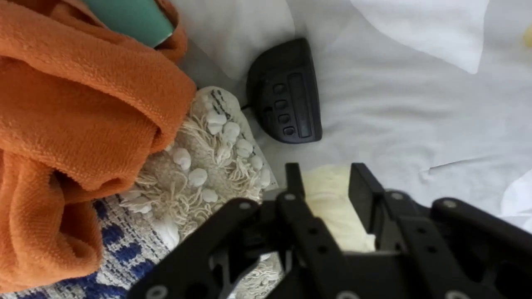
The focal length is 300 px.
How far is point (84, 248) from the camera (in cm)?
18.7
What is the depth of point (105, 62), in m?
0.17
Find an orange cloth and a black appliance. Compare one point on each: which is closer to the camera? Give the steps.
Orange cloth: pixel (67, 117), depth ≈ 17.7 cm
Black appliance: pixel (286, 92), depth ≈ 26.8 cm
Compare the depths: 17.7 < 26.8
Closer to the camera: orange cloth
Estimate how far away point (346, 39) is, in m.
0.28
